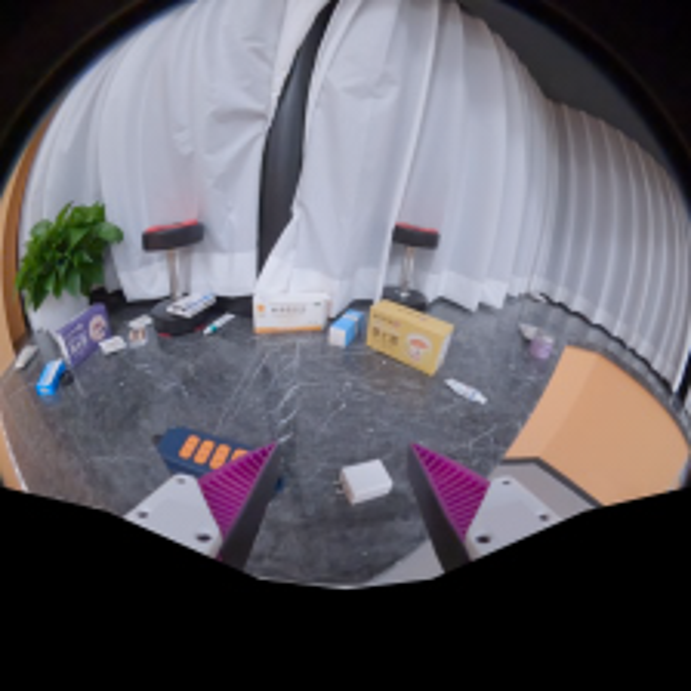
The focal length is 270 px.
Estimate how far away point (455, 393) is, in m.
0.499
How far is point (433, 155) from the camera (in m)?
0.641
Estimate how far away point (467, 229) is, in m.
0.805
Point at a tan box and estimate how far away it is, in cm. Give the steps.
Location: (421, 340)
Opposite edges: (369, 321), (446, 352)
Size in the image = sqrt((446 - 369)^2 + (352 - 321)^2) = 83 px
Physical size: about 17.8 cm
Depth = focal length * physical size / size in the image = 270 * 17.8 / 83 = 57.9 cm
